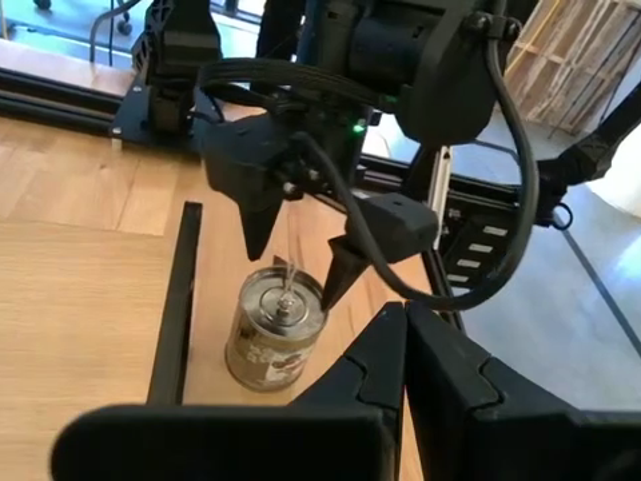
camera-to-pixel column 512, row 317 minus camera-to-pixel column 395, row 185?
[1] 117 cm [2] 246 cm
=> 1
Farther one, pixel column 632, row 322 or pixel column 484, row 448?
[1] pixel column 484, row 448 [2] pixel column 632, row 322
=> 2
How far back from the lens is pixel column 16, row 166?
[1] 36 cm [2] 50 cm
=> 2
